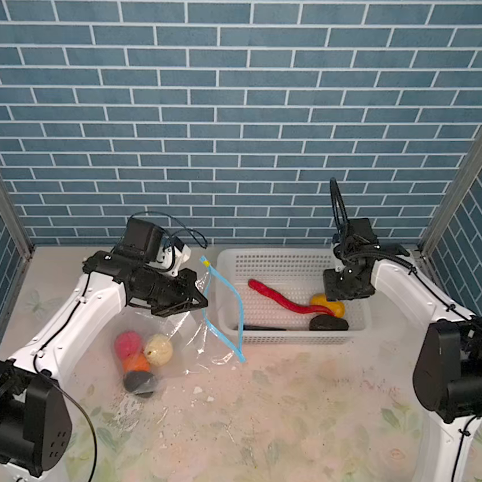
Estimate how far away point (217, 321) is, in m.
0.948
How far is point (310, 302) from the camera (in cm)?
106.1
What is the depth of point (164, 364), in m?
0.951
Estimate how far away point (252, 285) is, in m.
1.119
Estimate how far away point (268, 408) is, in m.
0.928
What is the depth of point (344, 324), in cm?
101.5
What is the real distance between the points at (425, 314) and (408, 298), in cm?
4.8
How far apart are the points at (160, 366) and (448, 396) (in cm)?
58.6
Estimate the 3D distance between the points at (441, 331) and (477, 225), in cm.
66.0
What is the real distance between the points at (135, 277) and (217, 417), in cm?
43.3
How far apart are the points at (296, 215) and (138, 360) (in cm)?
61.3
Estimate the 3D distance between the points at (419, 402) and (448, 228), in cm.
76.7
